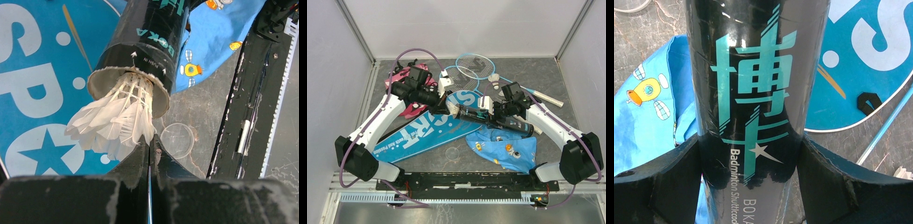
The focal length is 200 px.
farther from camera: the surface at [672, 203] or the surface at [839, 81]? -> surface at [839, 81]
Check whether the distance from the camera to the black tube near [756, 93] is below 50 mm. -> No
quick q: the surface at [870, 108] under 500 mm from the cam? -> Yes
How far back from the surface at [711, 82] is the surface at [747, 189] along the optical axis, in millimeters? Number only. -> 28
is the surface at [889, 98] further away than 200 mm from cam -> Yes
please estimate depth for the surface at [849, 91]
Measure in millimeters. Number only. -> 253
